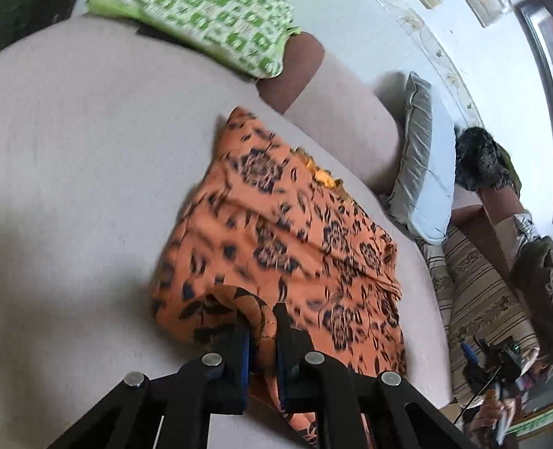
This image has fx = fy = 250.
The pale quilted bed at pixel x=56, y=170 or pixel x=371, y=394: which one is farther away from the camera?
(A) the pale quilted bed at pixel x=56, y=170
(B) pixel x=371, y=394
A
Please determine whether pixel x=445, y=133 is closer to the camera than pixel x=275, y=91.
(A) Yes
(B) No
B
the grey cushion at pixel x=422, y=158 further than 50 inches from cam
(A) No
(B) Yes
A
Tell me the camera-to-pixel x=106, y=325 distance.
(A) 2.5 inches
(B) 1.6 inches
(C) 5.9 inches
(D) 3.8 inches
C
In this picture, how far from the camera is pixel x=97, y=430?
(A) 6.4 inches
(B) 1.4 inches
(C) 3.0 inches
B
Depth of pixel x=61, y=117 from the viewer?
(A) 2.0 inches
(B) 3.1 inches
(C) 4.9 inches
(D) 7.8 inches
D
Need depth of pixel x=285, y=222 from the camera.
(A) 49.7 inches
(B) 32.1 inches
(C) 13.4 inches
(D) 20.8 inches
C
